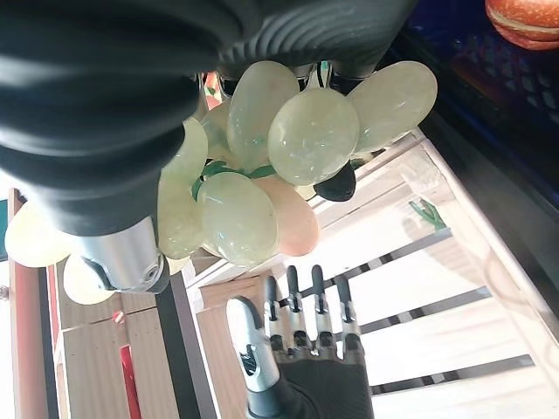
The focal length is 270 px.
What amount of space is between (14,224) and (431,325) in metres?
0.412

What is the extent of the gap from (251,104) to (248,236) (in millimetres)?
47

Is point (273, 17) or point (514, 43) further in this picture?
point (514, 43)

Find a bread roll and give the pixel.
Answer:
[524, 18]

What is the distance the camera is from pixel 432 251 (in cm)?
35.1

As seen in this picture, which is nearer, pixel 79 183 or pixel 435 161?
pixel 79 183

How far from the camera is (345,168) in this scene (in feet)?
0.392

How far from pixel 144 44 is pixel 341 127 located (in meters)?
0.063

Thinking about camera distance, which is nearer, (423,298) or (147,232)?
(147,232)

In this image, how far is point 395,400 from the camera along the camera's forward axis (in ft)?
1.229

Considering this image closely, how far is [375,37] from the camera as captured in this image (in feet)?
0.243

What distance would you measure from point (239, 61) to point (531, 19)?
0.329 m

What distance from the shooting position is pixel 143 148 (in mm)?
57

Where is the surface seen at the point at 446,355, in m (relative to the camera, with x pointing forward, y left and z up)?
(0.335, -0.220, -0.163)

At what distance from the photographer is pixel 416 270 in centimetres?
36.4

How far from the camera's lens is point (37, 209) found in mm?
62

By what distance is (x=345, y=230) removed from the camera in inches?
16.61

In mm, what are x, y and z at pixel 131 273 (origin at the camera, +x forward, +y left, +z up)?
(92, 45, -17)
